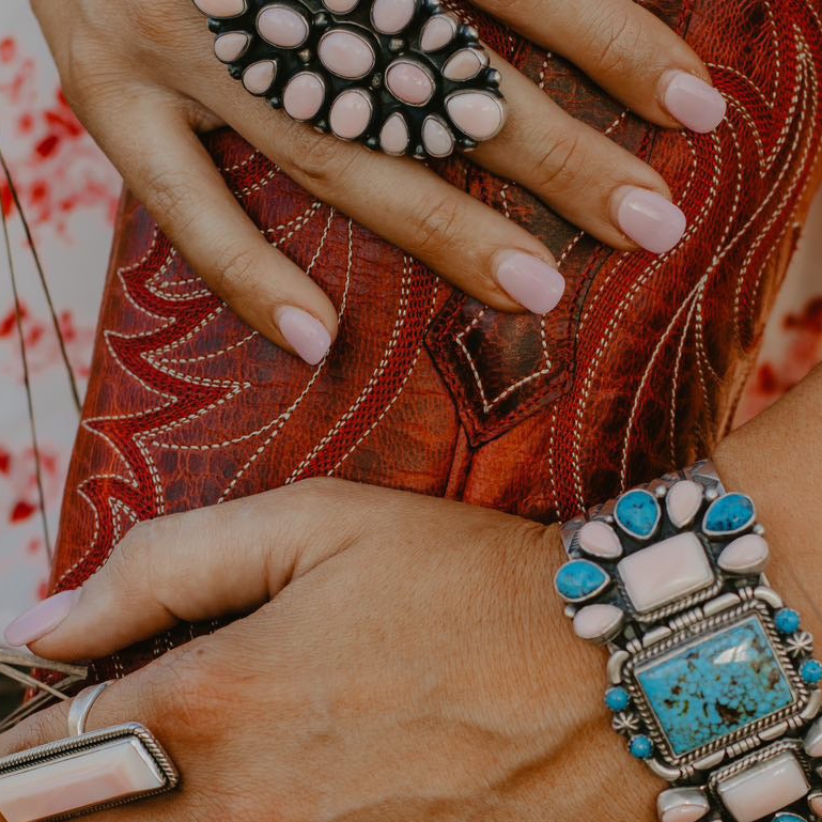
<question>Can you estimate how wide the large turquoise stone at [715, 685] actually is? In inches, please. A rough figure will do.</question>
<answer>1 inch</answer>
<question>So how far is the white stone rectangular ring at [79, 776] from the pink stone cluster ring at [352, 50]?
A. 7 inches B. 15 inches C. 4 inches D. 10 inches</question>
<answer>A</answer>
